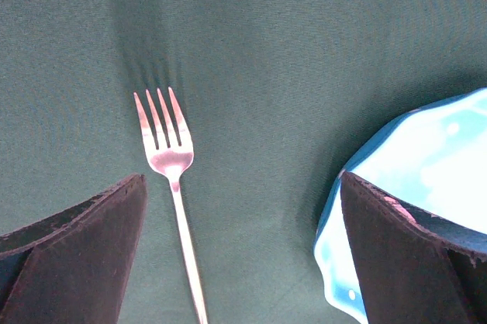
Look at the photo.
gripper lateral delta to the plate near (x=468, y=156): Right: 154mm
L/R of the fork near (x=169, y=156) w.r.t. gripper: Left
the plate forward distance from tips along the approach axis: 54mm
